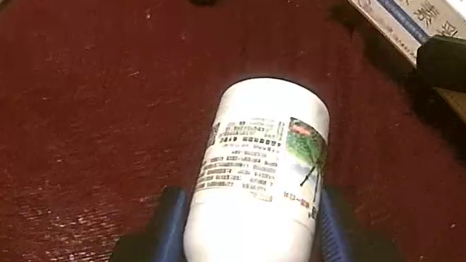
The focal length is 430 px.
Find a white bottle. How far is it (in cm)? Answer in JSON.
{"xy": [253, 215], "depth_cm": 9.9}
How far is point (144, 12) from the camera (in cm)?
17.5
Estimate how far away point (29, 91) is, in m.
0.145
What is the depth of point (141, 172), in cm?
13.7
